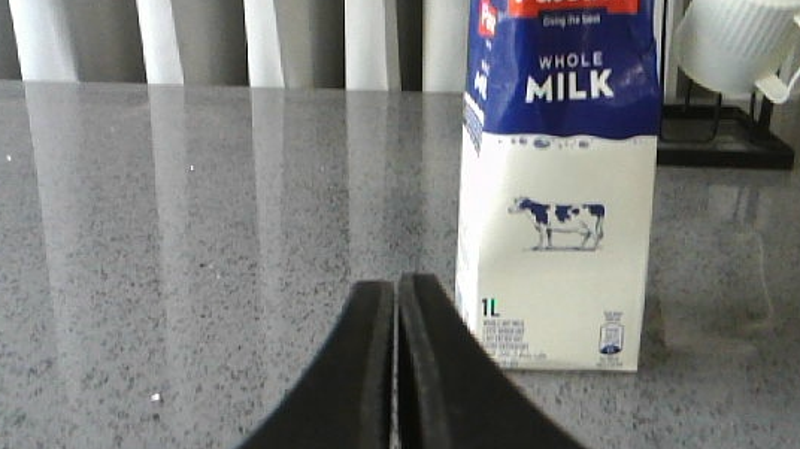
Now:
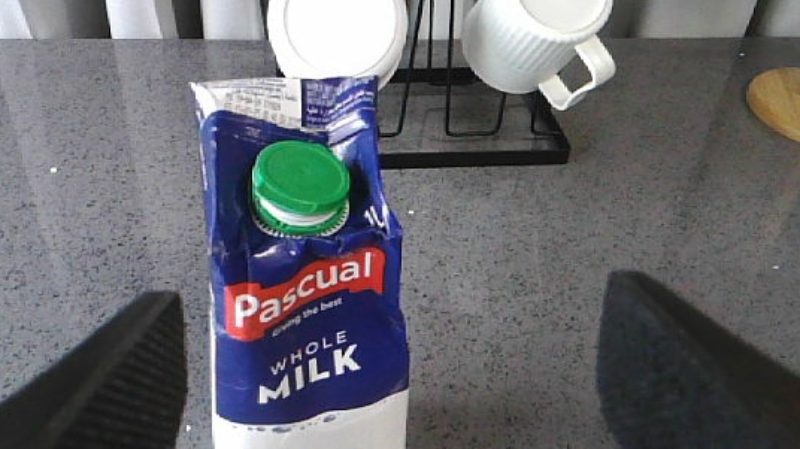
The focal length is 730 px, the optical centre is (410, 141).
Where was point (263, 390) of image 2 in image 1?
[531, 83]
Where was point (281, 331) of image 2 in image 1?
[550, 25]
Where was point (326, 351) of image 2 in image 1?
[584, 69]
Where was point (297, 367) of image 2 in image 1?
[560, 74]
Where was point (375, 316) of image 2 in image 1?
[628, 44]
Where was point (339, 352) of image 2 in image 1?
[595, 74]
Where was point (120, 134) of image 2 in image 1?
[355, 135]
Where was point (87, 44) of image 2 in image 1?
[326, 91]
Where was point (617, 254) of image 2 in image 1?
out of view
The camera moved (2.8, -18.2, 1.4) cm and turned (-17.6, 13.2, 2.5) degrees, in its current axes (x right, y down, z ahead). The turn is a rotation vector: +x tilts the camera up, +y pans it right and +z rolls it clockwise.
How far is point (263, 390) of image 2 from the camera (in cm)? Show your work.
Same point in image 1: (531, 83)
Lens distortion: small
Corrected for the turn = (531, 83) rotated by (17.6, -13.2, -2.5) degrees = (355, -157)
Shift in y = -157 − 390 = -547 px
Pixels from centre = -157 − 141 = -298 px
Depth = (focal length × move down − pixels from centre × move ahead) ÷ shift = (730 × (-18.2) − (-298) × 1.4) ÷ (-547) = (-13286 − (-417.2)) ÷ (-547) = -12868.8 ÷ (-547) = 23.5 cm
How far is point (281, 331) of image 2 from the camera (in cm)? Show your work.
Same point in image 1: (550, 25)
Lens distortion: small
Corrected for the turn = (550, 25) rotated by (17.6, -13.2, -2.5) degrees = (374, -224)
Shift in y = -224 − 331 = -555 px
Pixels from centre = -224 − 141 = -365 px
Depth = (focal length × move down − pixels from centre × move ahead) ÷ shift = (730 × (-18.2) − (-365) × 1.4) ÷ (-555) = (-13286 − (-511)) ÷ (-555) = -12775 ÷ (-555) = 23.0 cm
